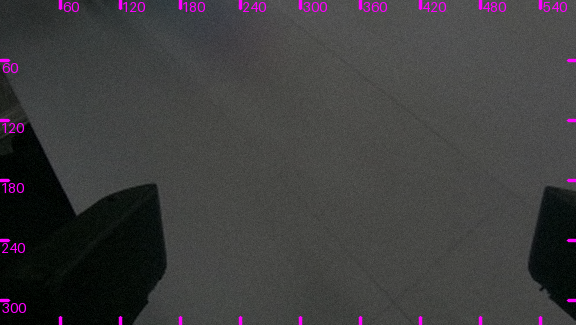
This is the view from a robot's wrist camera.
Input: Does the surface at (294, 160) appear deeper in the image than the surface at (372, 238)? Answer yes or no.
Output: yes
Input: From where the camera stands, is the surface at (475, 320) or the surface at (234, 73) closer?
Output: the surface at (475, 320)
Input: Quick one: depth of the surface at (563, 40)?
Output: 25.7 cm
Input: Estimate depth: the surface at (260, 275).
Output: 19.7 cm
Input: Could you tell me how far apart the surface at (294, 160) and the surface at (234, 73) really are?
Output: 9.0 cm
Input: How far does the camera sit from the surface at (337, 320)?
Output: 18.0 cm
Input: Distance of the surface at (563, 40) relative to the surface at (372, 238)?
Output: 20.6 cm
